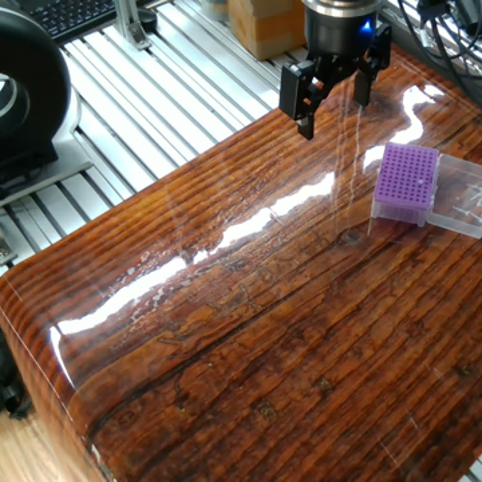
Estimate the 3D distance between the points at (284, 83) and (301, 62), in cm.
2.9
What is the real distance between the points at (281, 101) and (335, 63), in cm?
7.0
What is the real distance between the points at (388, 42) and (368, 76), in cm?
4.4
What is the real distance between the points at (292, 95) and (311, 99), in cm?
2.9
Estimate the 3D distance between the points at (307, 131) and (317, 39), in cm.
11.7
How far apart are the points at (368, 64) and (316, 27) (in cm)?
9.7
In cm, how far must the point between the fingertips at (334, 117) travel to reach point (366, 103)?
4.4
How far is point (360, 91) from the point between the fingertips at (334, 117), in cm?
4.6
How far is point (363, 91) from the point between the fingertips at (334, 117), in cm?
4.7
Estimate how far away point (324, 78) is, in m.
0.667
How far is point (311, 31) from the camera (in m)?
0.628
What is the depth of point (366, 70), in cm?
69.7
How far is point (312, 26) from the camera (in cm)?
62.2
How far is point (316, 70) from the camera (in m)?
0.650
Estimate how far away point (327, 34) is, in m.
0.616
